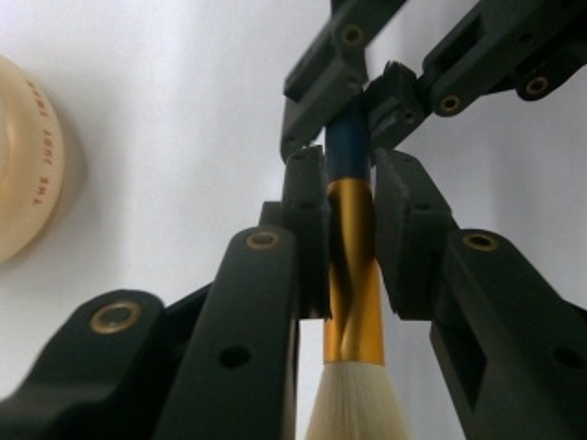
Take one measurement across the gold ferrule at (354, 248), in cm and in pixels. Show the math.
Actual size ~ 4.4 cm
Endpoints: (354, 178), (354, 360)
Apparent size = 360 - 178 = 182 px
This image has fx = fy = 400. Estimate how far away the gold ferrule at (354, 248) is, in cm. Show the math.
Distance = focal length * actual size / apparent size = 400 * 4.4 / 182 = 9.7 cm
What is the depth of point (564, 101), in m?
0.188
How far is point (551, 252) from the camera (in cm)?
18.2
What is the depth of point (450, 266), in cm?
7.7
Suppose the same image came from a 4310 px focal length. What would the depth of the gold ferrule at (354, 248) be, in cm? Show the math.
Distance = focal length * actual size / apparent size = 4310 * 4.4 / 182 = 104.2 cm
